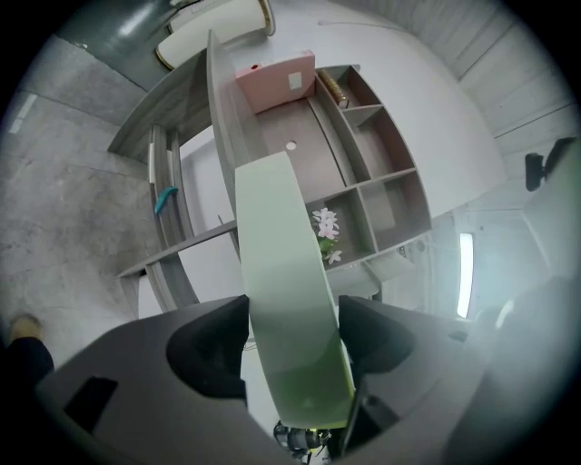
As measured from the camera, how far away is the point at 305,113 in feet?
1.829

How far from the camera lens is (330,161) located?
1.852 feet

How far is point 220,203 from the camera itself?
0.655 meters

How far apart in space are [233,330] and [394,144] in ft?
2.479

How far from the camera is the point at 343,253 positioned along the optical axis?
562 mm

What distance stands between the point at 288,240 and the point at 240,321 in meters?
0.062

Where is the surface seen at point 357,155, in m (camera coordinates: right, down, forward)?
(0.246, -0.292, 0.456)

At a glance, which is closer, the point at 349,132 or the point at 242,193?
the point at 242,193

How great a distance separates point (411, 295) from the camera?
2.160ft

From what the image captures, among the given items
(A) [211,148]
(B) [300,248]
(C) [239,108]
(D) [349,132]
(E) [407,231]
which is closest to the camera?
(B) [300,248]

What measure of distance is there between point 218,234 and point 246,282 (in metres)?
0.149

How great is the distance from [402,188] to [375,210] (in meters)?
0.177

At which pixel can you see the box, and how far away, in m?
[280,273], 0.089 m

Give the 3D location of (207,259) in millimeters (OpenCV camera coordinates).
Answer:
(-139, 45, 201)

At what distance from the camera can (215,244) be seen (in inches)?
7.79

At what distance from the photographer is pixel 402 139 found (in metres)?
0.398

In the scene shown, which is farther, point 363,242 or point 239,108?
point 363,242

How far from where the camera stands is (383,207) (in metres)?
0.551
